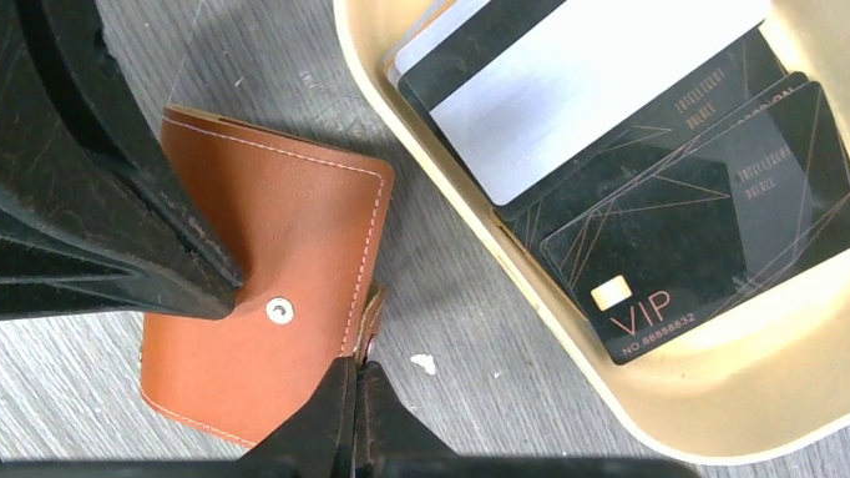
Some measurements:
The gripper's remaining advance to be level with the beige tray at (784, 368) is 1.3 cm.
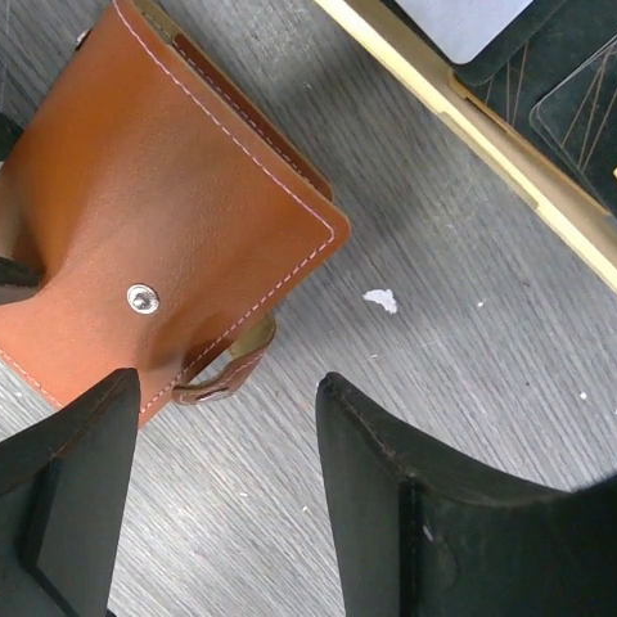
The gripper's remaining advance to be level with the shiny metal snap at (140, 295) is 1.5 cm.
